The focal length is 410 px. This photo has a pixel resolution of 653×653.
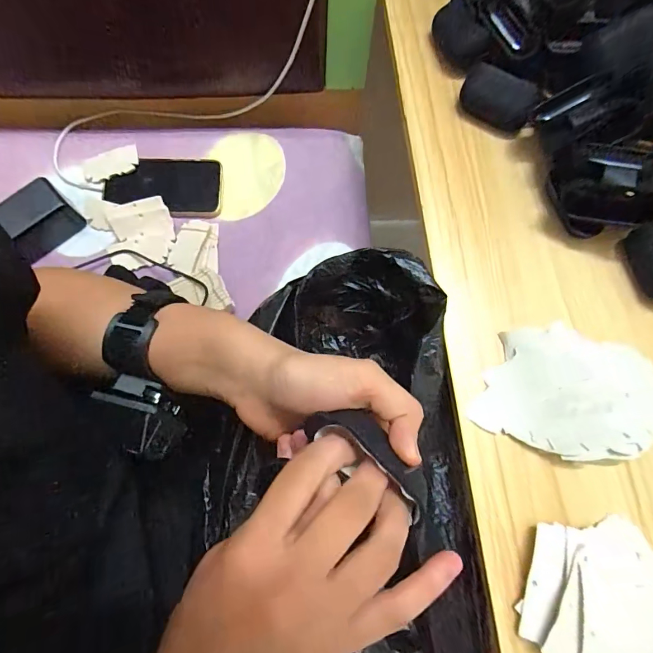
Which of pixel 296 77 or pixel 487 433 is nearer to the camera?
pixel 487 433

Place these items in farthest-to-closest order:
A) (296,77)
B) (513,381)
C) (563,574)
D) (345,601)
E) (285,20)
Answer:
(296,77) → (285,20) → (513,381) → (563,574) → (345,601)

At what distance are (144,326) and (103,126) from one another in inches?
17.14

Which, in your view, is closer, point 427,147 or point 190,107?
point 427,147

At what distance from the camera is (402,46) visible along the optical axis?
0.373m

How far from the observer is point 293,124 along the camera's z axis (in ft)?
1.805

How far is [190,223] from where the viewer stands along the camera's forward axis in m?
0.502

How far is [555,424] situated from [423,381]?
93mm

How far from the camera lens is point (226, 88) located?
1.610ft

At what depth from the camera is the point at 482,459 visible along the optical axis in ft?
0.970

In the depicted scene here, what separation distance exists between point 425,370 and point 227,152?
395mm

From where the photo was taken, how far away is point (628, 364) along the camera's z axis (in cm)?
28.2

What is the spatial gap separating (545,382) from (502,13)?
0.309 metres

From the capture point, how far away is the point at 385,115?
0.533 meters

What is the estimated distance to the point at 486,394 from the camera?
0.299 meters

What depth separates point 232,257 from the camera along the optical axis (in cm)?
51.6

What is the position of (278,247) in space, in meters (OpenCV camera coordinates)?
(-0.062, -0.101, 0.524)

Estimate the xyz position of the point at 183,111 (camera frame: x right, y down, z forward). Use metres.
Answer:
(-0.189, -0.284, 0.537)

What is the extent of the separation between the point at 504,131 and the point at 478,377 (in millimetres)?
223

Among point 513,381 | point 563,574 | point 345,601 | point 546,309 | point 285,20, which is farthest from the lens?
point 285,20

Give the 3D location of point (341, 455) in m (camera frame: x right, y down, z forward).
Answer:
(0.007, 0.060, 0.191)

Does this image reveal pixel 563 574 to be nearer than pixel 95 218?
Yes

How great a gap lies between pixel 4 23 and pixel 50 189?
15.5 centimetres
